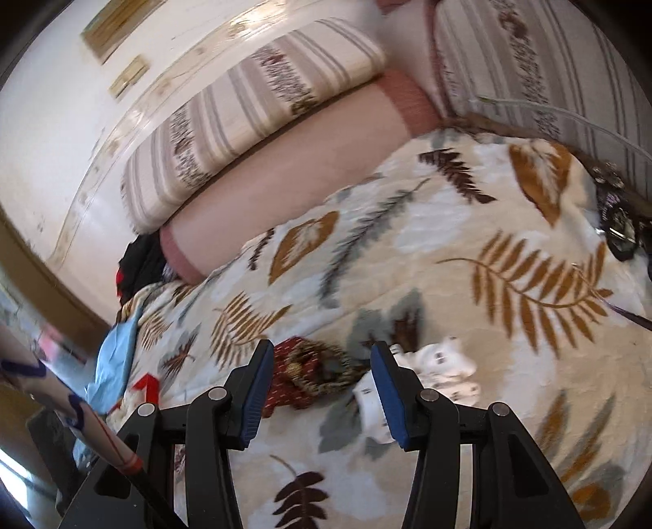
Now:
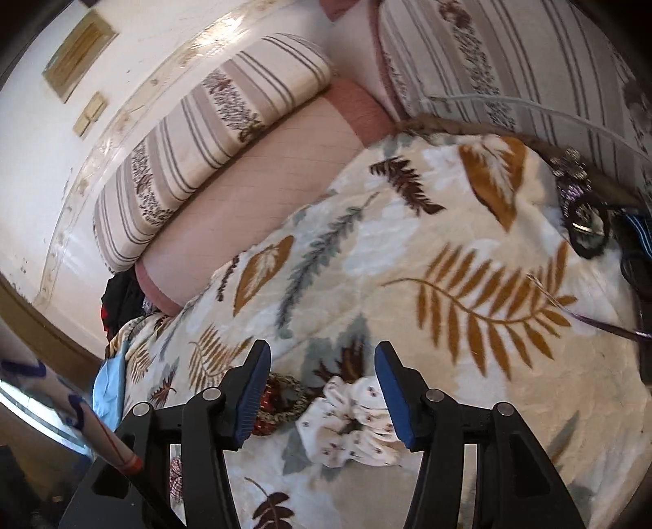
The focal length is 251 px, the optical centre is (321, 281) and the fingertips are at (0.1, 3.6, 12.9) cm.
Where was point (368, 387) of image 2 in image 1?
[435, 353]
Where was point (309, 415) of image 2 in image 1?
[366, 384]
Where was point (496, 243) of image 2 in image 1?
[544, 236]
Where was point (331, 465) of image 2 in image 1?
[384, 440]
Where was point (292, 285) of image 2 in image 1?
[337, 257]
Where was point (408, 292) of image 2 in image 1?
[464, 271]
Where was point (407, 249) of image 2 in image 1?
[460, 232]
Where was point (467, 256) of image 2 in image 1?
[517, 244]
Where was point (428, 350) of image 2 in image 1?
[484, 325]
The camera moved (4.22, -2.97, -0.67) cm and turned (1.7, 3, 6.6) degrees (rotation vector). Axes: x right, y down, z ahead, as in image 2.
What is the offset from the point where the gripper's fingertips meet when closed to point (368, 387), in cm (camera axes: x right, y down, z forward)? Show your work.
Same point in image 1: (435, 353)
Lens distortion: too large to triangulate
Depth ≈ 16.4 cm
Right of the camera ≈ 3.3 cm
Down from the camera ≈ 7.4 cm
Offset = (right, down, depth) − fingertips = (3.3, 7.4, 16.4) − (0.1, 3.6, 12.9) = (3.2, 3.8, 3.5) cm
Between the fingers? no
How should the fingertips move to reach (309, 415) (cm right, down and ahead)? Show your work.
Same point in image 1: (366, 384)
Lens distortion: too large to triangulate
Depth ≈ 17.1 cm
Right of the camera ≈ -0.9 cm
Down from the camera ≈ 10.2 cm
Offset = (right, down, depth) − fingertips = (-0.9, 10.2, 17.1) − (0.1, 3.6, 12.9) = (-1.0, 6.6, 4.2) cm
Between the fingers? no
